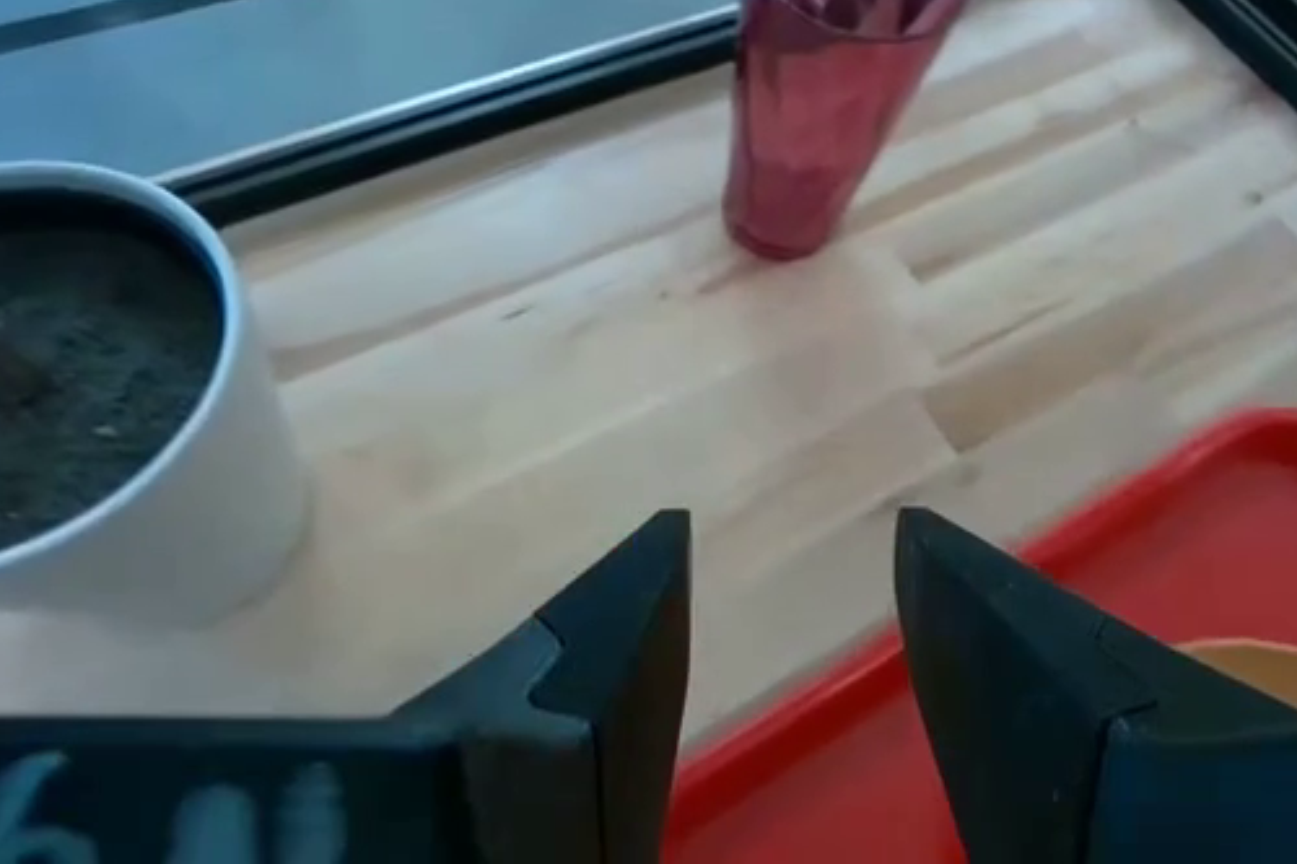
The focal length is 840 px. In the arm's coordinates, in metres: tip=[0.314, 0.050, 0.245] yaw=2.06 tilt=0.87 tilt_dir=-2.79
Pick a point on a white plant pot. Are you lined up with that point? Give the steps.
White plant pot: at (177, 548)
Going straight down, the gripper lands at: (651, 765)
Gap right in the image ≈ -0.154 m
Gap up in the image ≈ 0.049 m
Image right, in the arm's axes = (cos(yaw), sin(yaw)) = (cos(2.06), sin(2.06)) = (-0.470, 0.883)
Image up, in the arm's axes = (-sin(yaw), cos(yaw)) = (-0.883, -0.470)
Move = gap right * image right + gap up * image up = -0.154 * (-0.470, 0.883) + 0.049 * (-0.883, -0.470) = (0.029, -0.159) m
Target = tip + move = (0.314, 0.050) + (0.029, -0.159) = (0.343, -0.109) m
Distance to move = sqrt(0.029^2 + (-0.159)^2) = 0.162 m
Lined up (within 0.02 m)? 0.162 >= 0.02, so no
